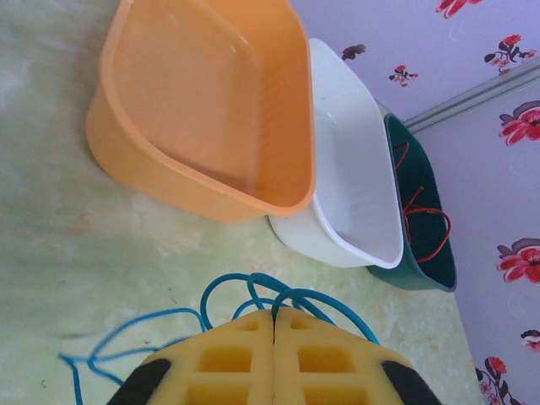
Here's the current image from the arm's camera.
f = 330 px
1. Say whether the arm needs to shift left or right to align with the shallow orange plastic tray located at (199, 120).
Left
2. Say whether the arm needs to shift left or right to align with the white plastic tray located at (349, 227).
Right
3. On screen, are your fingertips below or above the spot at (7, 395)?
Above
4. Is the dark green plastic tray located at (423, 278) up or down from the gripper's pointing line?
Down
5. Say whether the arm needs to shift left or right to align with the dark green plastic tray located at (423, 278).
Right
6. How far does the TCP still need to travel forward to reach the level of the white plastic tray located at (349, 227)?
Roughly 26.8 centimeters
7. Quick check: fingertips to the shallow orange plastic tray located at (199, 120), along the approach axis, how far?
Roughly 20.9 centimeters
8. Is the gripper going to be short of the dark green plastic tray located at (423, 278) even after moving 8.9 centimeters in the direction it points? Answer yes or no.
Yes
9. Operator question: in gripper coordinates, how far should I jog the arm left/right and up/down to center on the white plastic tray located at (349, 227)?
9.0 centimeters right; 14.9 centimeters down
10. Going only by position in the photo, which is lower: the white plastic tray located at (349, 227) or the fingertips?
The fingertips
